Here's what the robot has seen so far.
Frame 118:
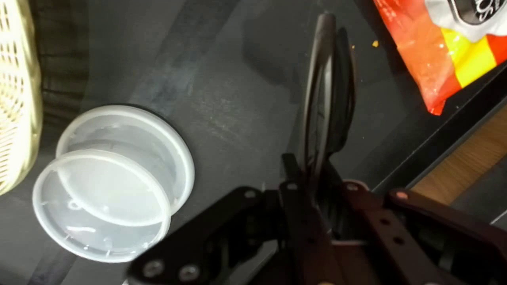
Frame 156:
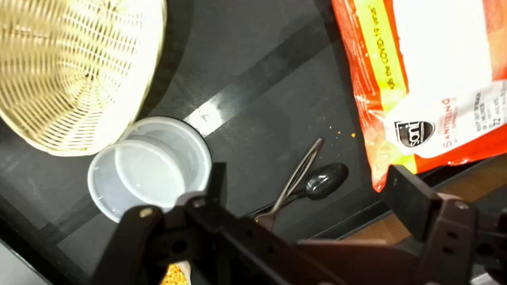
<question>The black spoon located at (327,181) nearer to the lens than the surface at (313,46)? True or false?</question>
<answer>False</answer>
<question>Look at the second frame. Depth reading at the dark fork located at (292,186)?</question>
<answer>369 mm</answer>
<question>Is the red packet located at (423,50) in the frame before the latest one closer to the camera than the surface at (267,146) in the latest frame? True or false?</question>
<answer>True</answer>
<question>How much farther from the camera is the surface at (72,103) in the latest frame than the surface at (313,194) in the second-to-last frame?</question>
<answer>183 mm</answer>
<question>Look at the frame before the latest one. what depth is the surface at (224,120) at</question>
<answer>251 mm</answer>
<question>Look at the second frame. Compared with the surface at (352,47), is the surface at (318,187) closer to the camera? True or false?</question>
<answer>False</answer>
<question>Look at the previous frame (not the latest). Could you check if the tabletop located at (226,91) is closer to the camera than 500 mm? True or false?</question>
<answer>True</answer>
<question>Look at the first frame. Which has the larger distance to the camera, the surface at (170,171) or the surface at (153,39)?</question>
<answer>The surface at (170,171)</answer>
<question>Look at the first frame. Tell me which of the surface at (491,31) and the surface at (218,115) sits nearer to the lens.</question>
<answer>The surface at (491,31)</answer>
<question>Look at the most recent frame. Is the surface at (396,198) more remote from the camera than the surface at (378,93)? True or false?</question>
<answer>False</answer>
